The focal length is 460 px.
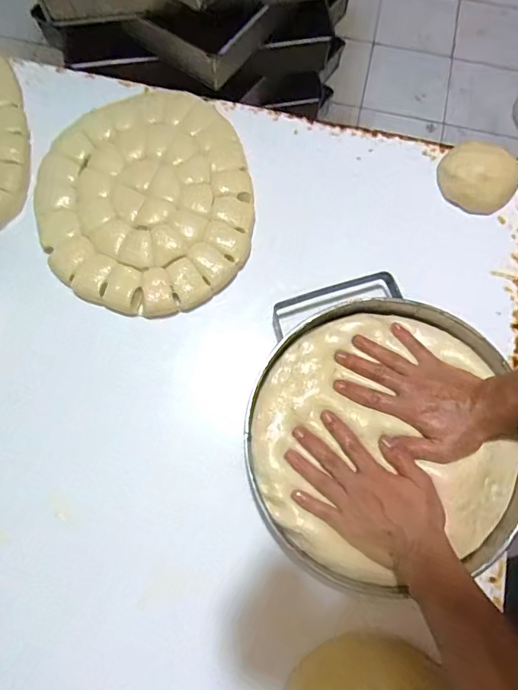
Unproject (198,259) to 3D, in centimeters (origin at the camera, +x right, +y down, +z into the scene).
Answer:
(-7.8, -11.1, 59.3)

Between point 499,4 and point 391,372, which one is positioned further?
point 499,4

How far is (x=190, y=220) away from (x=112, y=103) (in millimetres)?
221

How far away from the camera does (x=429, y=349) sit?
574 millimetres

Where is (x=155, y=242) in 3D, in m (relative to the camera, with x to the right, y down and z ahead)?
(-0.134, -0.132, 0.593)

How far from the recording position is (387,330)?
57.2 centimetres

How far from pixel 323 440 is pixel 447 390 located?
153mm

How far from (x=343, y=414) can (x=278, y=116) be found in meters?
0.447

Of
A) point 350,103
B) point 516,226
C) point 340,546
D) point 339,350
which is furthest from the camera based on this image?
point 350,103

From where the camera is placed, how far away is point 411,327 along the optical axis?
577 millimetres

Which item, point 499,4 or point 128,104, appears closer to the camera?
point 128,104

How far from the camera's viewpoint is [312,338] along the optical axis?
0.563m

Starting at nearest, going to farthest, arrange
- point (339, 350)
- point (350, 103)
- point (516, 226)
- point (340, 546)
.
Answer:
point (340, 546)
point (339, 350)
point (516, 226)
point (350, 103)

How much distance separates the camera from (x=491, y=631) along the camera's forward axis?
355 millimetres

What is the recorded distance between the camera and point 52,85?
26.13 inches

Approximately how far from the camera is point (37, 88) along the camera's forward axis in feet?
2.157

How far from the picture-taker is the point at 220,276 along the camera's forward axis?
1.943 ft

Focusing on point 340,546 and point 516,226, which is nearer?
point 340,546

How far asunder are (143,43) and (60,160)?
0.213 metres

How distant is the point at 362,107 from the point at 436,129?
0.897 ft

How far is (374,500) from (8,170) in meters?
0.620

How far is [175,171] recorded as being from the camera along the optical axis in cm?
62.2

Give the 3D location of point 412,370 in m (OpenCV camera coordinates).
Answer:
(0.182, 0.030, 0.546)
